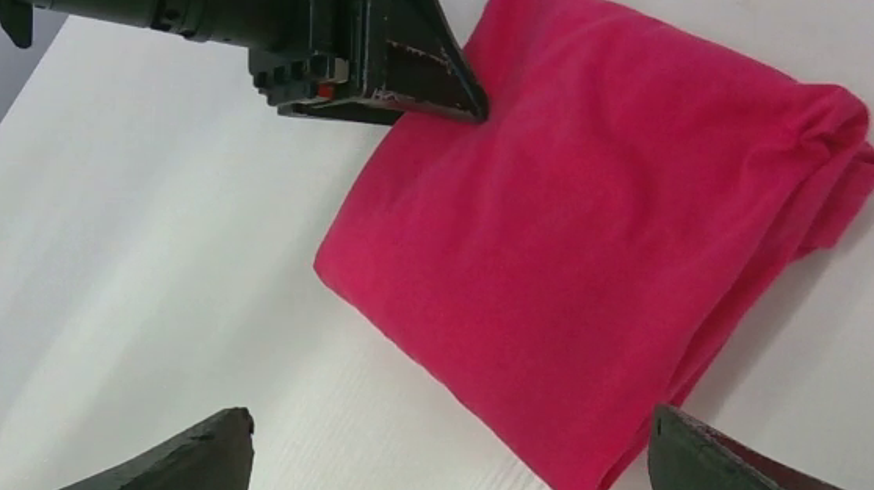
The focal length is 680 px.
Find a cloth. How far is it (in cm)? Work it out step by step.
Location: (561, 240)
Endpoints: (431, 372), (722, 49)
Size in the image = √((722 − 431)² + (372 − 49)²) = 435 px
Physical size ≈ 19.0 cm
Distance = focal length × physical size / size in the image = 680 × 19.0 / 435 = 29.7 cm
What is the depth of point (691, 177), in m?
0.285
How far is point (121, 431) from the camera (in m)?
0.441
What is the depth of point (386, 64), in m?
0.294
